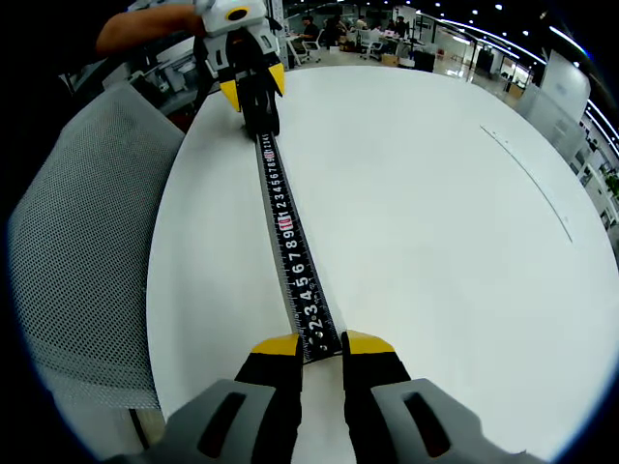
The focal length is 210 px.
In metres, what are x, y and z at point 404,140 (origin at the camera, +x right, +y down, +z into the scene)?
(0.119, -0.133, 0.239)

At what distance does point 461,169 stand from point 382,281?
19.7 centimetres

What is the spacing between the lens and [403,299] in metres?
0.138

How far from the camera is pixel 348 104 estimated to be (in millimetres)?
301

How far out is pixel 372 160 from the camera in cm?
21.5

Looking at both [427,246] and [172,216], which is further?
[172,216]

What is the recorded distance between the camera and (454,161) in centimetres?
21.7

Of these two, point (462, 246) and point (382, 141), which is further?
point (382, 141)

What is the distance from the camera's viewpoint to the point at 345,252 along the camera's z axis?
0.526 ft

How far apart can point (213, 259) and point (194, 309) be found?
4.7 centimetres

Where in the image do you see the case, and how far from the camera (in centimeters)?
[260,115], 21.8 centimeters

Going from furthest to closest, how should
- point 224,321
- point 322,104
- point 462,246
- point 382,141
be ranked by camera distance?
point 322,104
point 382,141
point 462,246
point 224,321

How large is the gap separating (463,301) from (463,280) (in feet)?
0.059

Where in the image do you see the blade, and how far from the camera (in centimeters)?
[290,260], 14.5 centimeters

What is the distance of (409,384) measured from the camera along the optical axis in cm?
5.7

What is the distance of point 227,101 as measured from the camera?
14.38 inches

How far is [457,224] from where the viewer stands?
16.8 centimetres

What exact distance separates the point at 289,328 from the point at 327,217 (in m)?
0.097

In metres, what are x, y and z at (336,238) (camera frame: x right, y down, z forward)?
(0.015, 0.000, 0.167)
